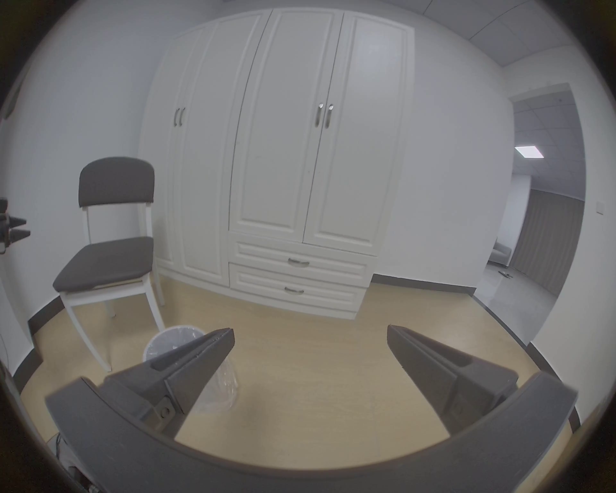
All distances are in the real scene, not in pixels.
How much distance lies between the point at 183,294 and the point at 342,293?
1004 mm

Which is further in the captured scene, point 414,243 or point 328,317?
point 414,243

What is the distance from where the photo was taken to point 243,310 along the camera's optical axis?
2.999 feet

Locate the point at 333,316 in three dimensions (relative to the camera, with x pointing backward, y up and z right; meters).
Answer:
(-0.984, -0.437, 0.158)

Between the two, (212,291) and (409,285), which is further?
(409,285)

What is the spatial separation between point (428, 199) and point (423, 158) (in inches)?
13.53

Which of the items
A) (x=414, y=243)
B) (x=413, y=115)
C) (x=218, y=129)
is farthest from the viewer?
(x=414, y=243)

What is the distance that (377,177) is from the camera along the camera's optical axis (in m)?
0.69

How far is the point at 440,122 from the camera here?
94.1 centimetres

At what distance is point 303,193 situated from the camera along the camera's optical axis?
0.75 m

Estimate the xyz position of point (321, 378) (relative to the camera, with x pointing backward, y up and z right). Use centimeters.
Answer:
(-60.1, -56.5, 5.5)

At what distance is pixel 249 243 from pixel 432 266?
1.63 m

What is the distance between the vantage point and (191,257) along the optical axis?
91.4cm

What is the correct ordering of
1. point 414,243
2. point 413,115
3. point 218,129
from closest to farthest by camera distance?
point 218,129 → point 413,115 → point 414,243

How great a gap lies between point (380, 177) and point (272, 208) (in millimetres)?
524

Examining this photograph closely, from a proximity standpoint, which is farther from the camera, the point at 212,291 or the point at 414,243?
the point at 414,243

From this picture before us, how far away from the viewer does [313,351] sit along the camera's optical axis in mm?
735

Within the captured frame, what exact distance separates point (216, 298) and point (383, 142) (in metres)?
1.26

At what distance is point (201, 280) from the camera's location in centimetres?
98.0

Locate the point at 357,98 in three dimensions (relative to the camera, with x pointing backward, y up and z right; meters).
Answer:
(-0.575, 0.662, 0.221)

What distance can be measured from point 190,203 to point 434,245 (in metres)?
1.93

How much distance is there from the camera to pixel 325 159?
688 mm

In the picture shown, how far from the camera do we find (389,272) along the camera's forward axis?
1.45 m
